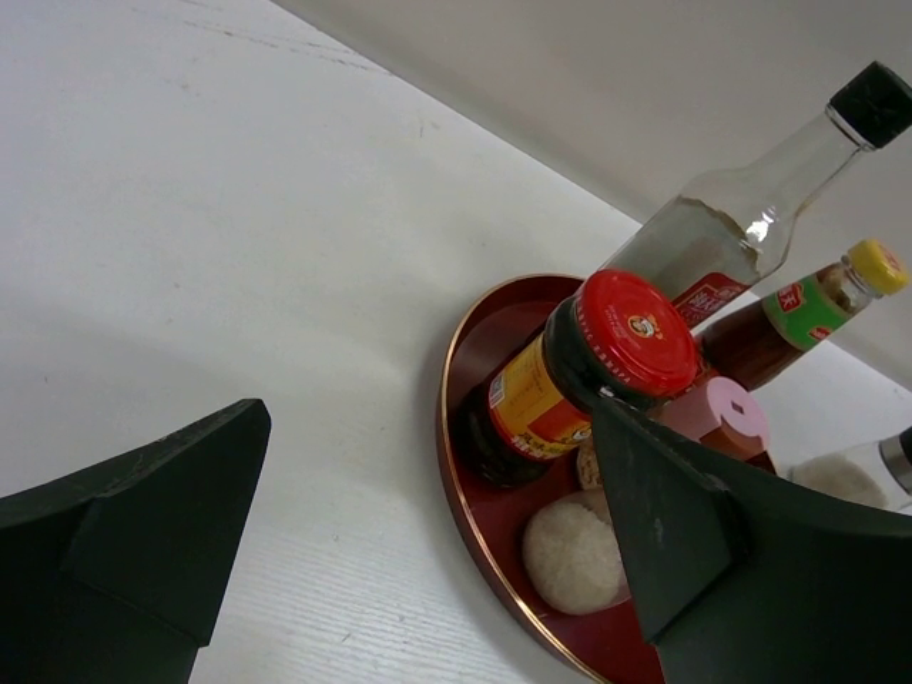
Gripper aimed at the red-capped jar at 634,335, within 50 mm? No.
Is the cream cap at 572,555 sitting left or right of the fingertips? Right.
Project the fingertip-to-cream cap at 572,555 vector onto the approach axis: how long is it? 23 mm.
